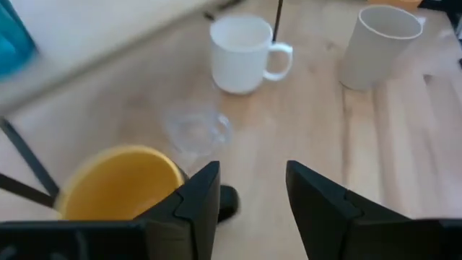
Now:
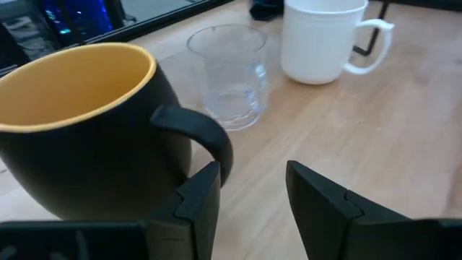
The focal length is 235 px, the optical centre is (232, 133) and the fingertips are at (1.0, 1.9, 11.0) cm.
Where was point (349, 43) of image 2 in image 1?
[265, 62]
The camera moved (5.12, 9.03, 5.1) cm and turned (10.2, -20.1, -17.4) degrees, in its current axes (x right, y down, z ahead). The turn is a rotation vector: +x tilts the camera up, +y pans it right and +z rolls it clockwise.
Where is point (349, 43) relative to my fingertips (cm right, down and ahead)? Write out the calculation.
In image 1: (265, 62)
Lens distortion: small
With the camera's turn undone = (265, 62) rotated by (-10.2, 20.1, 17.4) degrees = (370, 127)
Parallax in y = 127 - 43 = 84 px
Pixels from centre = 127 - 133 = -6 px
Depth = (focal length × move down - pixels from centre × move ahead) / parallax = (235 × 9.03 - (-6) × 5.1) / 84 = (2122.05 - (-30.6)) / 84 = 2152.65 / 84 = 25.6 cm
Right of the camera = (x - centre x) × depth / focal length = (349 - 232) × 25.6 / 235 = 12.7 cm
Down from the camera = (y - centre y) × depth / focal length = (43 - 133) × 25.6 / 235 = -9.8 cm
From the fingertips = (right, down, depth) - fingertips = (12.7, -9.8, 25.6) - (1.0, 1.9, 11.0) = (11.7, -11.7, 14.6) cm
Between the fingers? no
